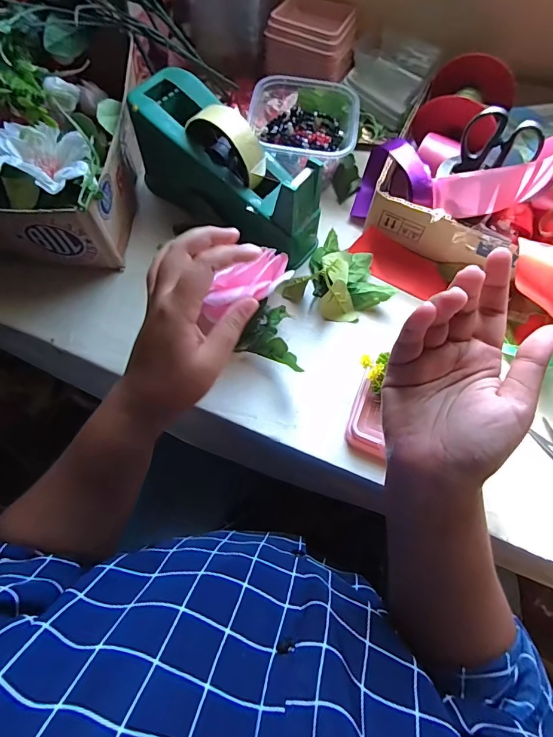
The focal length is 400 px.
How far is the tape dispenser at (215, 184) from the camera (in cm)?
40.4
